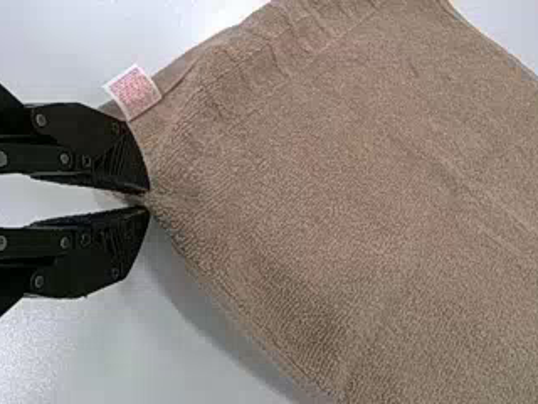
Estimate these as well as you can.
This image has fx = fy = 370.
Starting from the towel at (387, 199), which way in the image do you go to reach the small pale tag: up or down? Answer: up
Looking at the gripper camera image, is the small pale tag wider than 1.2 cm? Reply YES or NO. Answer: YES
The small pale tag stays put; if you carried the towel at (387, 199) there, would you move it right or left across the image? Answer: left
